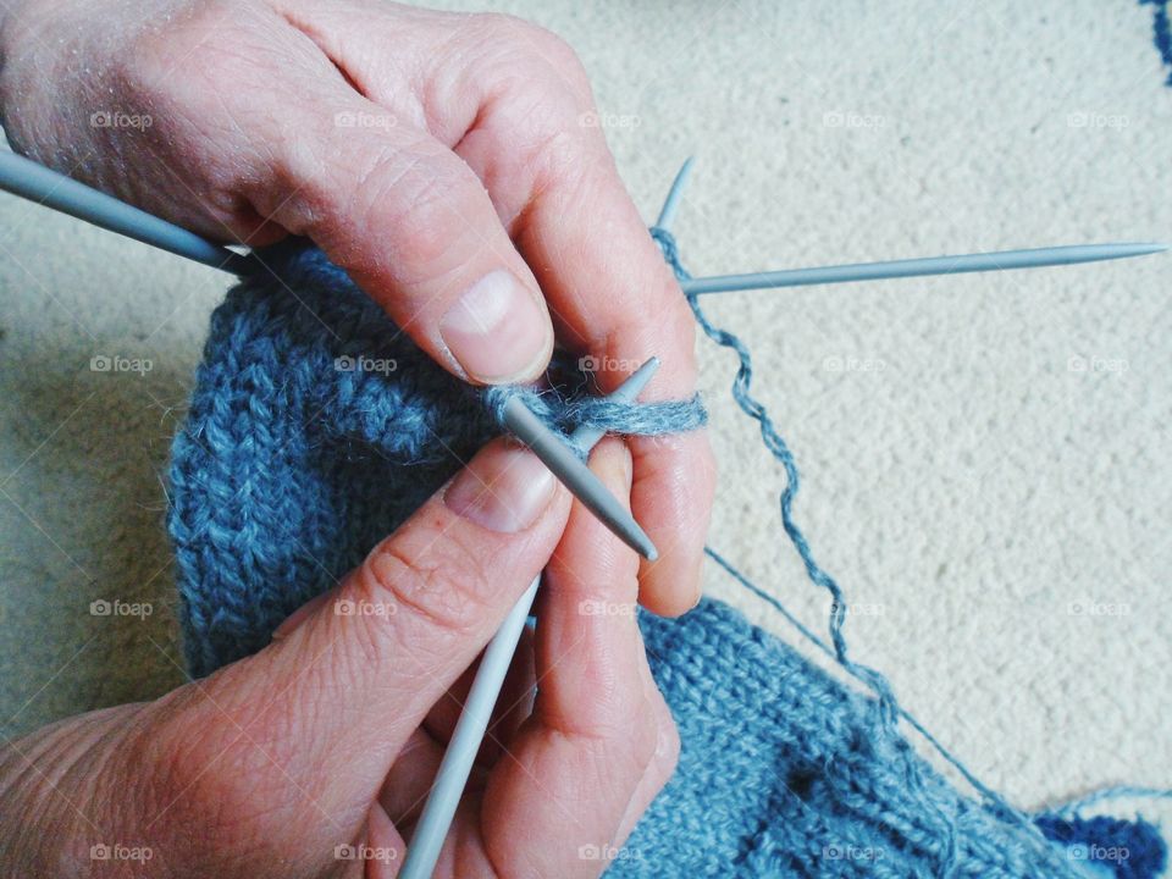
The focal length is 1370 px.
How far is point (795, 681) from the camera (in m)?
0.245
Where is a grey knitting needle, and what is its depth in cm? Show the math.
Location: (575, 475)
Endpoints: (504, 404), (656, 558)
Apparent span = √((656 − 504)² + (558 − 404)²) = 216 px
Real span ≈ 3.0 cm
Depth = focal length × real span / apparent span = 1370 × 3.0 / 216 = 19.0 cm
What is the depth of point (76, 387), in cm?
27.0
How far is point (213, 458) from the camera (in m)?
0.219
